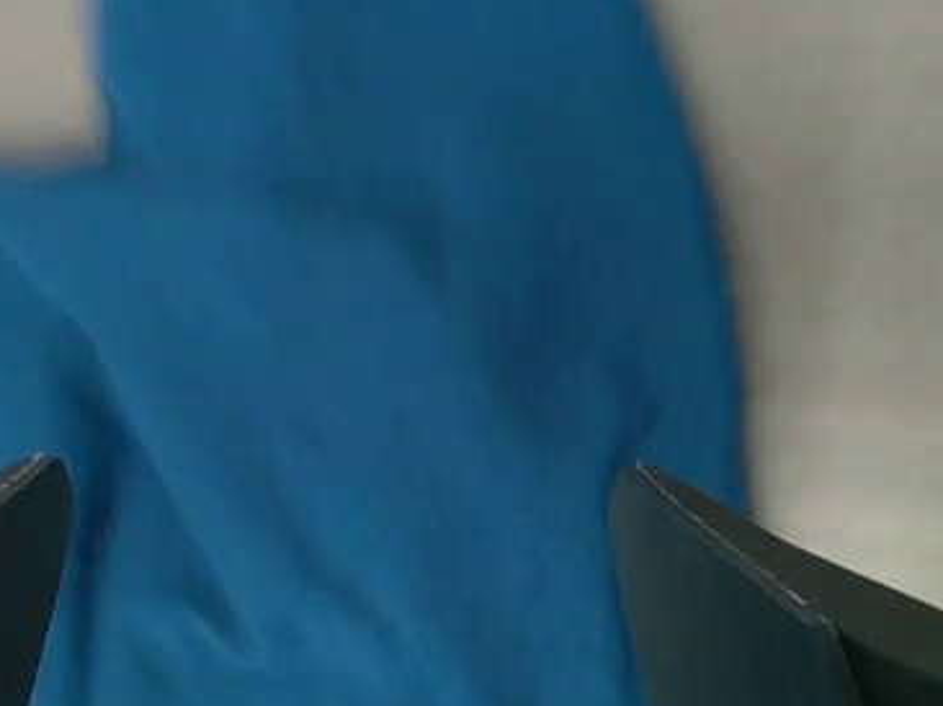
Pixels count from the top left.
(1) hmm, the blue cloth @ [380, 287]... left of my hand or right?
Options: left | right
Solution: right
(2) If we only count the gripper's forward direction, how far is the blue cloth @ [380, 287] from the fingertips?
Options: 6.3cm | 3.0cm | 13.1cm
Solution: 13.1cm
